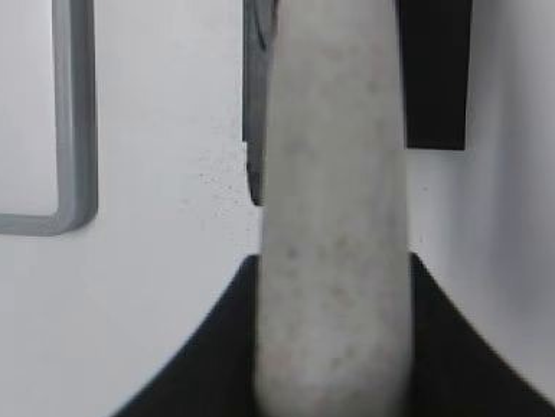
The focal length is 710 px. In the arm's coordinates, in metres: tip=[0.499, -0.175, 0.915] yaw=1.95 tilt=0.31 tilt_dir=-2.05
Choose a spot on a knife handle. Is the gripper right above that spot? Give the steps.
Knife handle: at (330, 212)
Going straight down, the gripper lands at: (333, 318)
Offset right in the image ≈ 0.005 m
Offset up in the image ≈ 0.027 m
Image right, in the arm's axes = (cos(yaw), sin(yaw)) = (cos(1.95), sin(1.95)) = (-0.370, 0.929)
Image up, in the arm's axes = (-sin(yaw), cos(yaw)) = (-0.929, -0.370)
Move = offset right × image right + offset up × image up = 0.005 × (-0.370, 0.929) + 0.027 × (-0.929, -0.370) = (-0.027, -0.005) m
New position = tip + move = (0.499, -0.175) + (-0.027, -0.005) = (0.472, -0.180) m
Distance to move = √((-0.027)² + (-0.005)²) = 0.027 m
Lined up (within 0.02 m)? 0.027 ≥ 0.02, so no
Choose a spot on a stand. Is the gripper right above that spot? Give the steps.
Stand: at (438, 10)
Going straight down, the gripper lands at: (333, 318)
Offset right in the image ≈ 0.012 m
Offset up in the image ≈ 0.054 m
Image right, in the arm's axes = (cos(yaw), sin(yaw)) = (cos(1.95), sin(1.95)) = (-0.370, 0.929)
Image up, in the arm's axes = (-sin(yaw), cos(yaw)) = (-0.929, -0.370)
Move = offset right × image right + offset up × image up = 0.012 × (-0.370, 0.929) + 0.054 × (-0.929, -0.370) = (-0.055, -0.009) m
New position = tip + move = (0.499, -0.175) + (-0.055, -0.009) = (0.444, -0.184) m
Distance to move = √((-0.055)² + (-0.009)²) = 0.056 m
Lined up (within 0.02 m)? 0.056 ≥ 0.02, so no
